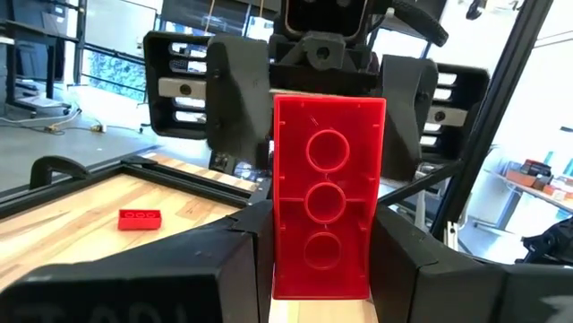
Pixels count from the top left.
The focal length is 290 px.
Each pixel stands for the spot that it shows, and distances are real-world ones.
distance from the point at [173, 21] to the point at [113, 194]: 4.401 m
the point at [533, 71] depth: 3.400 m
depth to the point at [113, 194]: 0.573 m
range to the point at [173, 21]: 4.180 m
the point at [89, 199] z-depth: 0.528 m
